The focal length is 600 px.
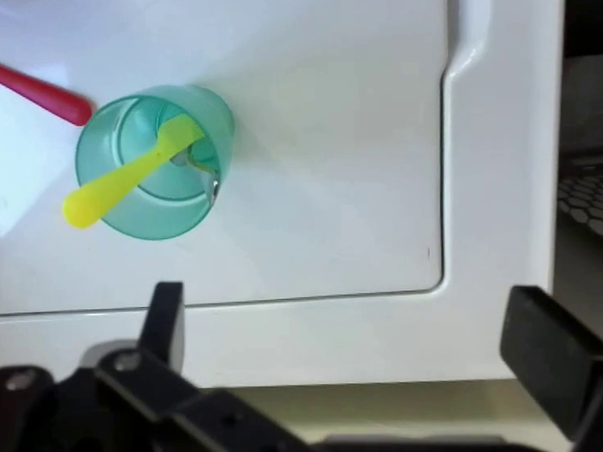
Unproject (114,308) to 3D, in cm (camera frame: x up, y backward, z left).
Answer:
(-7.5, -52.5, 17.0)

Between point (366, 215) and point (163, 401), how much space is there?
403mm

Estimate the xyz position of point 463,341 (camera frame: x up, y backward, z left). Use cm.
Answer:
(-9.8, -52.3, -13.5)

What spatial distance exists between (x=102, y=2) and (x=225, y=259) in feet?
0.742

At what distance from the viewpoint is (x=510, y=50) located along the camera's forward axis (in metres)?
0.452

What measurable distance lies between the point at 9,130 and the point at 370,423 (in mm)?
400

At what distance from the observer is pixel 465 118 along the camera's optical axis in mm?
468

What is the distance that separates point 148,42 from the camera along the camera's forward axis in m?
0.450

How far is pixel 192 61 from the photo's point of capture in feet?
1.489

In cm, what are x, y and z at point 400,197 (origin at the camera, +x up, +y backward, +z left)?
(2.2, -48.7, -7.7)

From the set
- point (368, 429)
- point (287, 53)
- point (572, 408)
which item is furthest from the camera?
point (368, 429)

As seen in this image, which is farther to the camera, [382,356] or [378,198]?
[382,356]

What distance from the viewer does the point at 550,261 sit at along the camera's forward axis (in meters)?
0.501

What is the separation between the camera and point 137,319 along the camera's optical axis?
1.729 ft

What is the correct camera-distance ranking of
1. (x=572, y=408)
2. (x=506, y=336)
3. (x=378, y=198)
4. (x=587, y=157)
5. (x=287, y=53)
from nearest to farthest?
(x=572, y=408) < (x=506, y=336) < (x=287, y=53) < (x=378, y=198) < (x=587, y=157)

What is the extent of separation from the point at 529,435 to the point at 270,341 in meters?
0.228

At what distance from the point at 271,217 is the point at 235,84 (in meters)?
0.111

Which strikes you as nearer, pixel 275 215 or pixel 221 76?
pixel 221 76

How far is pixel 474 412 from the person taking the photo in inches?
21.18

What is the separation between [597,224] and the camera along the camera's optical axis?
0.865 meters

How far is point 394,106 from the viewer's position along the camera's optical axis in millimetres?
465

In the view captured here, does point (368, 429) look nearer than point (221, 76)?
No

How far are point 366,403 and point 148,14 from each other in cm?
38.1
